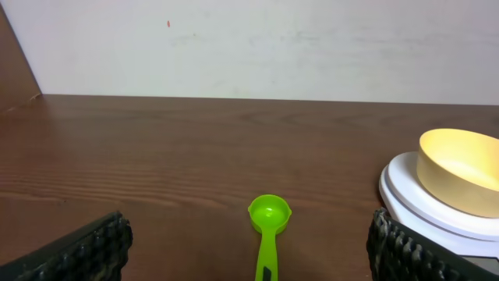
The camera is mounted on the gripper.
Q: Where do I need to move, side to side and up and down, to be pointing at the white scale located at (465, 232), in cm? Positive means left and up.
A: (-21.8, -12.5)
Q: How far are the tips of the gripper jaws from the pale yellow bowl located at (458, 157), in cm?
A: 34.5
Q: What's the approach distance from the fingertips to the white scale, in cm?
A: 11.8
